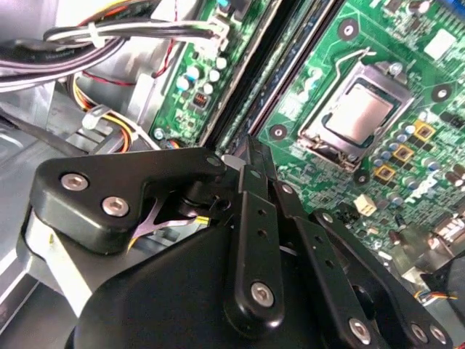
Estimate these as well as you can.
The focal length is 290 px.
### Robot gripper fingers open to 85 millimetres: is the processor socket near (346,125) narrow enough to fit between them? (yes/no)
yes

### If the processor socket were picked up and set down at the green motherboard near (207,75), which way would it have moved across the image: left or right?
left

